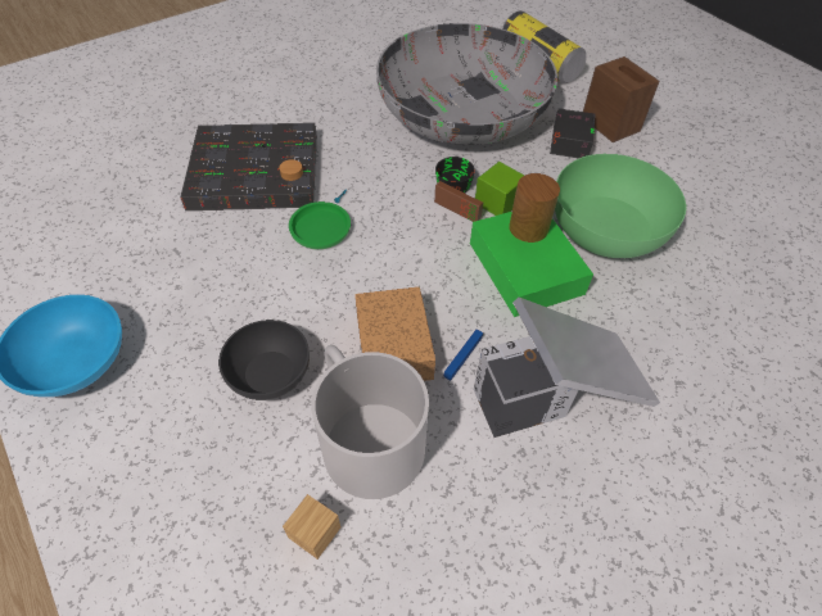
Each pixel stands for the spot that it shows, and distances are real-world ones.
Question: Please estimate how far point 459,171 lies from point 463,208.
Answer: around 3.0 in

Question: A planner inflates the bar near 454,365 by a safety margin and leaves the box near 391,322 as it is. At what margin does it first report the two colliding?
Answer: around 0.4 in

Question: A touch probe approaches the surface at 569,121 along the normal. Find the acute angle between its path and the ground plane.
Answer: around 90 degrees

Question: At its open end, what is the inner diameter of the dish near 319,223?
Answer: around 2.5 in

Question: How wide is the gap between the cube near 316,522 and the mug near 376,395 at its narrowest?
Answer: around 1.0 in

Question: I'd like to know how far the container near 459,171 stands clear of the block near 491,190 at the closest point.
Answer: around 0.6 in

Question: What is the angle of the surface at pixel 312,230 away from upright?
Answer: around 90 degrees

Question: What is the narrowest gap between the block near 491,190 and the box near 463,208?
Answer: around 0.6 in

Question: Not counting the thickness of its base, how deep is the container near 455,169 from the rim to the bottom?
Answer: around 0.8 in

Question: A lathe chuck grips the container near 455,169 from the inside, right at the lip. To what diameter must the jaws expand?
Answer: around 1.8 in

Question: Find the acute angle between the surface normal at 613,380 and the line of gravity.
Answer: around 40 degrees

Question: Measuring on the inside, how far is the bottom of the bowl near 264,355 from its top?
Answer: around 1.1 in

